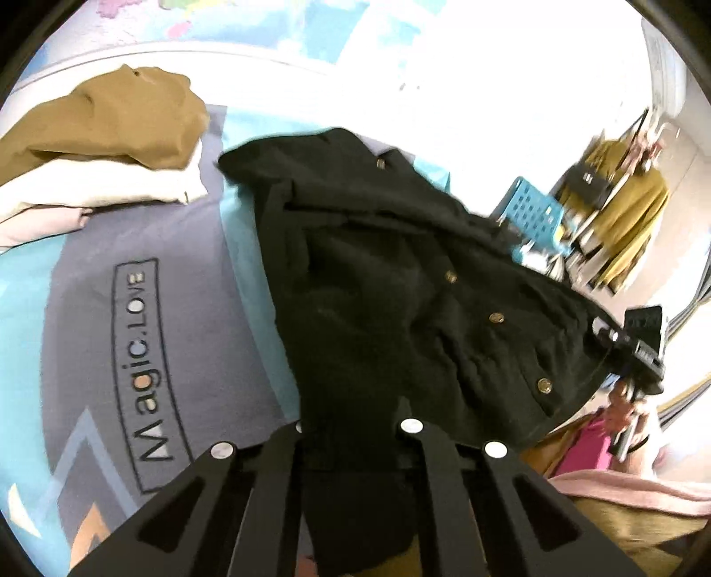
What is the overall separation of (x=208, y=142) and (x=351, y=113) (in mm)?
280

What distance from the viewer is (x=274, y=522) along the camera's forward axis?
44 millimetres

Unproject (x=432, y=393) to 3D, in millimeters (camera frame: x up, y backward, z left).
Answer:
(-61, -183, -56)

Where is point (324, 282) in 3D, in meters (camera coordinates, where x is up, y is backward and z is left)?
(0.020, -0.219, 0.023)

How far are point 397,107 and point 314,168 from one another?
0.344 meters

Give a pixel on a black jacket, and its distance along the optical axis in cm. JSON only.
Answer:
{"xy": [400, 275], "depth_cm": 24.4}

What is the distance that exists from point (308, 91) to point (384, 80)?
5.94 inches

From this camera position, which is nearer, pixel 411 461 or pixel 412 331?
pixel 411 461

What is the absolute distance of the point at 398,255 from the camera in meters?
0.275

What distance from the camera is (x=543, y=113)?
0.548m

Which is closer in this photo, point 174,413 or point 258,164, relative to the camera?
point 174,413

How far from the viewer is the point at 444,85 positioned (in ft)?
1.394

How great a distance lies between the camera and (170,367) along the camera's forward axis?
13.9 centimetres

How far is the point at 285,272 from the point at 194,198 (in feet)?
0.440

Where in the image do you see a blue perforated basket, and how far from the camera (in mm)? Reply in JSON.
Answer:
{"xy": [533, 213], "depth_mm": 778}

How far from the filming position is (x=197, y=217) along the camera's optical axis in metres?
0.213

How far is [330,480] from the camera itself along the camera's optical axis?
72 millimetres

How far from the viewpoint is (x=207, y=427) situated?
133 mm

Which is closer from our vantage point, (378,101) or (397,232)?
(397,232)
